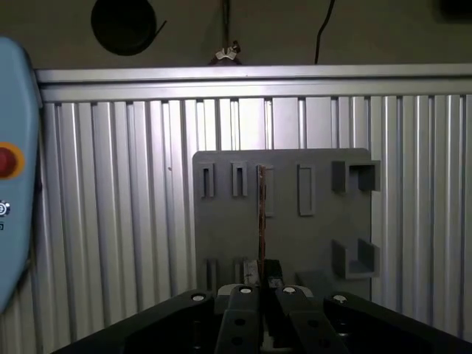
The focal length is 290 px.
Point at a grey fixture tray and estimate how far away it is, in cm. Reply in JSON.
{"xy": [318, 204], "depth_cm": 33.8}
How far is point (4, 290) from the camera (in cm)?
30.3
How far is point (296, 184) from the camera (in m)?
0.334
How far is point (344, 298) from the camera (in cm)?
11.5
